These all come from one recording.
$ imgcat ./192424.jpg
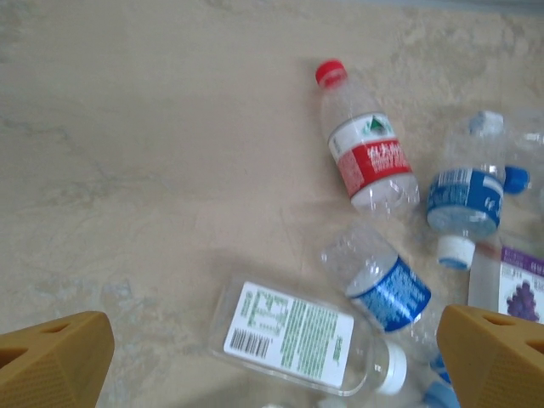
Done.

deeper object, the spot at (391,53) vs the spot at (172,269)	the spot at (391,53)
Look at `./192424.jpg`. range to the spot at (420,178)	37.1 centimeters
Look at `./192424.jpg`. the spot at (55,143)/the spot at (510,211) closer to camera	the spot at (55,143)
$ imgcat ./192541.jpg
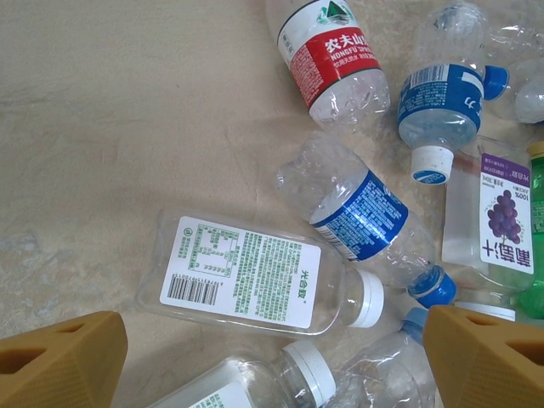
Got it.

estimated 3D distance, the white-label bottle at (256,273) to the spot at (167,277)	5.3 centimeters
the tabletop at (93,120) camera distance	24.0 centimeters
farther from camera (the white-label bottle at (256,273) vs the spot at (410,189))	the spot at (410,189)
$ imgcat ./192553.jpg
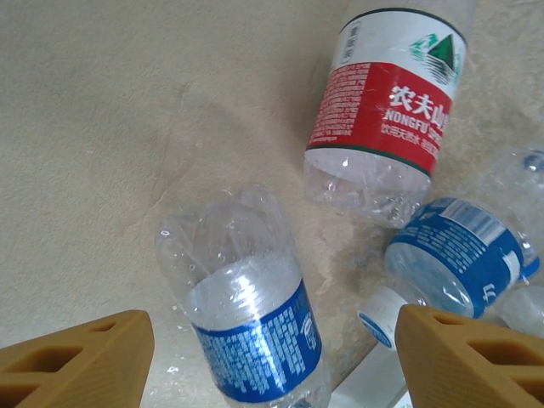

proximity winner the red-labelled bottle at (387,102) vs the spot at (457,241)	the red-labelled bottle at (387,102)
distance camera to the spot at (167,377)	17.9 centimeters
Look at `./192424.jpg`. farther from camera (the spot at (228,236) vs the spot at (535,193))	the spot at (535,193)
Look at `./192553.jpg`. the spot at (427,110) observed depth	14.0 centimeters
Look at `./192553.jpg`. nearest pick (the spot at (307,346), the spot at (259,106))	the spot at (307,346)
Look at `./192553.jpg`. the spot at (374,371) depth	23.2 centimeters
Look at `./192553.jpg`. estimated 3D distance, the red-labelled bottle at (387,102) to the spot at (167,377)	17.8 centimeters
